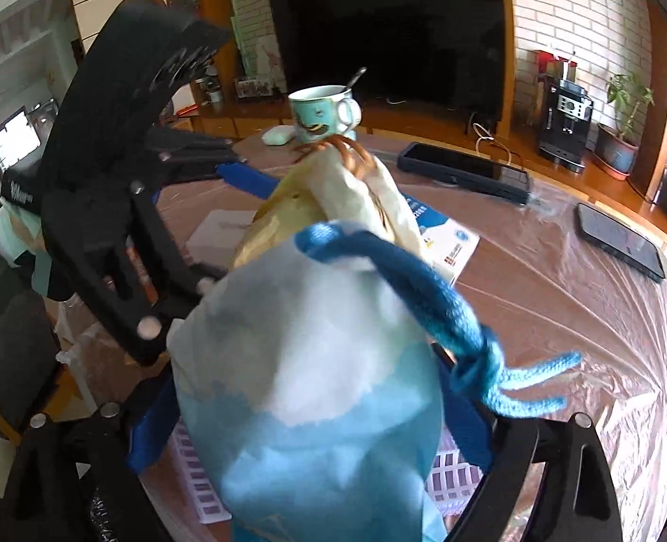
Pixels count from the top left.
(1) Depth-wise, the spot at pixel x=294, y=196 or the spot at pixel x=152, y=232: which comes first?
Solution: Looks like the spot at pixel x=152, y=232.
(2) Measure the purple blister pack at x=197, y=488 to the spot at pixel x=274, y=311, straight line. I need it in millimetres. Roughly is fine.
Solution: Around 135 millimeters, point to point.
(3) More than 600 millimeters between the camera and the spot at pixel x=311, y=45? Reply YES or NO.
Solution: YES
(4) Distance, the spot at pixel x=152, y=232 to the spot at pixel x=506, y=145 (millimetres)? Roughly is fine.
Solution: Looks like 1292 millimeters.
(5) What's the distance to the spot at pixel x=184, y=219 from the camera position (millimetres)? Roughly is fine.
Solution: The depth is 303 millimeters.
(6) Depth check: which is nearer the camera, the purple blister pack at x=197, y=488 or the spot at pixel x=179, y=432?
Solution: The purple blister pack at x=197, y=488, I think.
(7) What's the depth of the spot at pixel x=274, y=311 in this frame (millimetres)? Roughly is fine.
Solution: Roughly 72 millimeters.
(8) Now find how far the spot at pixel x=184, y=219 is from the spot at pixel x=311, y=45. I need it in millimetres. Roughly is fine.
Solution: The distance is about 1494 millimeters.
